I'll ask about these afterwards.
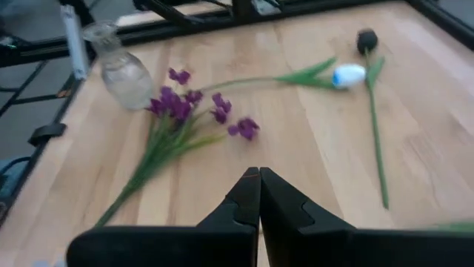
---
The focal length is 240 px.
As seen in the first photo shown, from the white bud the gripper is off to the left.
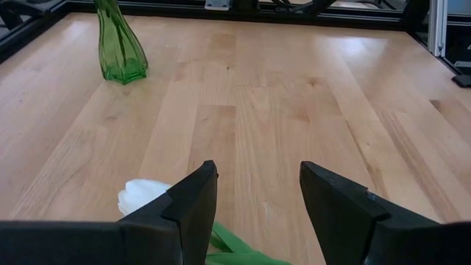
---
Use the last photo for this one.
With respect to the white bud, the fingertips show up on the right side of the frame.
